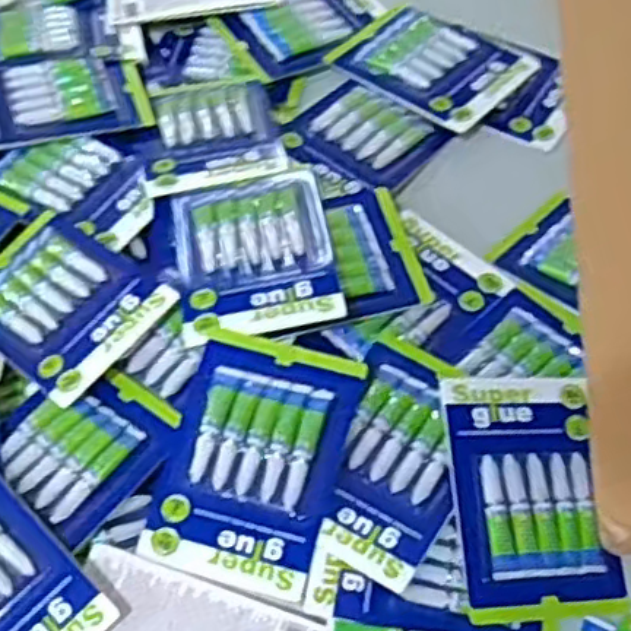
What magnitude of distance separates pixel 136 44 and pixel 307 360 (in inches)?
16.38

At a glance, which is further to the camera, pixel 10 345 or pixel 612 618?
pixel 10 345

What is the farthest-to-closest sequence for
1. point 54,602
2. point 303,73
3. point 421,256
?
1. point 303,73
2. point 421,256
3. point 54,602

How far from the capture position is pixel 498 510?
56.8cm

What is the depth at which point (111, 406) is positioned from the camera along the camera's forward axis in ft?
2.041

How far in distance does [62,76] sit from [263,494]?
0.439 meters

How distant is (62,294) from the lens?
0.670m

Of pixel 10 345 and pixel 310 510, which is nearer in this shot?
pixel 310 510

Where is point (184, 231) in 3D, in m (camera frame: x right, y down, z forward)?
(-0.100, -0.060, 0.701)

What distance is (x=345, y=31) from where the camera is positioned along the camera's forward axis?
91.2 cm

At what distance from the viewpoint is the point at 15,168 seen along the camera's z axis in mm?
769

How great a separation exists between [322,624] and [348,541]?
0.057 meters

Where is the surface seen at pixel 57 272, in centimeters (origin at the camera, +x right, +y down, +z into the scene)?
(-19.3, -2.9, 68.2)

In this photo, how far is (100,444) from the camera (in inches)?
23.73

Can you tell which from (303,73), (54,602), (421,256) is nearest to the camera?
(54,602)

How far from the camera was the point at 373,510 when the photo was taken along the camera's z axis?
0.579 meters

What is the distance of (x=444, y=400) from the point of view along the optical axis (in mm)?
604

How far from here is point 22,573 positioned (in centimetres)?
54.4

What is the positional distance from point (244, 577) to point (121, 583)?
0.080 meters

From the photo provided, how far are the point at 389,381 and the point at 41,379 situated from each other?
0.816 ft

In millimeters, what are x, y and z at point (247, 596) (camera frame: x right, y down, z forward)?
(-45, 183, 554)

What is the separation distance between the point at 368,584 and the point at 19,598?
0.222 metres

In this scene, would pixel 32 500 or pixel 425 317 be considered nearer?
pixel 32 500
